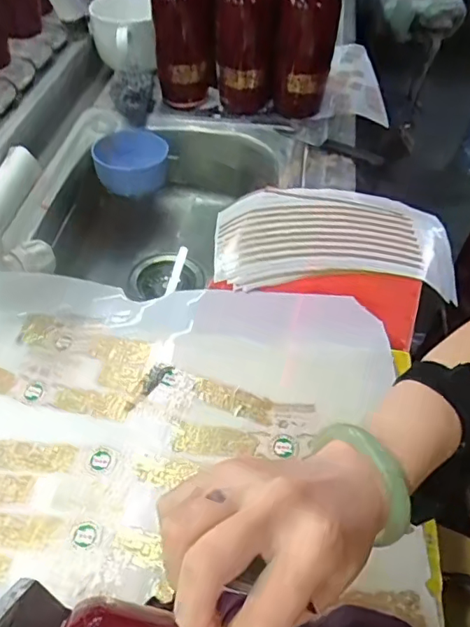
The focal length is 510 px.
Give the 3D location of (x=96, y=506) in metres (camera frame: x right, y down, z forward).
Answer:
(-0.109, 0.152, 0.387)

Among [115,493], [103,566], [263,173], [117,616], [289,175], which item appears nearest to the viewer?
[117,616]

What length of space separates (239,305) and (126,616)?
33.5 cm

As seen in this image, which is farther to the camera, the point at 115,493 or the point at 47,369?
the point at 47,369

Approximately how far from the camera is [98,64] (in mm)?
919

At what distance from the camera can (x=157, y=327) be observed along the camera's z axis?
513mm

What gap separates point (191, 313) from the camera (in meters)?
0.518

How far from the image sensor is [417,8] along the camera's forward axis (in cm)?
242.7

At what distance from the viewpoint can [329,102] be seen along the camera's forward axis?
2.734 feet

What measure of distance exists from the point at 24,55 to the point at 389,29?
1.733 meters

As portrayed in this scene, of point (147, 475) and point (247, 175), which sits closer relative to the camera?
point (147, 475)

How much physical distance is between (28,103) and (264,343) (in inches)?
20.62

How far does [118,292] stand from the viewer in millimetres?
548

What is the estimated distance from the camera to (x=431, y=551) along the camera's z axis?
37.2cm

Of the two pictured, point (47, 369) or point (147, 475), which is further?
point (47, 369)

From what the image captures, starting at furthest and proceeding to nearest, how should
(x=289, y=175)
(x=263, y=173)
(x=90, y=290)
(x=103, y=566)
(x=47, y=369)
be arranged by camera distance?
1. (x=263, y=173)
2. (x=289, y=175)
3. (x=90, y=290)
4. (x=47, y=369)
5. (x=103, y=566)

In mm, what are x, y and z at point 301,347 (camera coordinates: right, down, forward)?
(66, 35, 508)

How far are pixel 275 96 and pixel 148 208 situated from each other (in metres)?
0.261

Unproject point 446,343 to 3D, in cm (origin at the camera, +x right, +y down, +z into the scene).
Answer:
(15.3, 2.3, 37.6)

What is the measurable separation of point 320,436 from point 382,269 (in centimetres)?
31.3

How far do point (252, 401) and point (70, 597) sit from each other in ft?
0.686

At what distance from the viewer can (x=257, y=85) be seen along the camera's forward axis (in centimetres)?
80.2

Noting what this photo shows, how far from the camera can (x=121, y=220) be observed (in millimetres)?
801
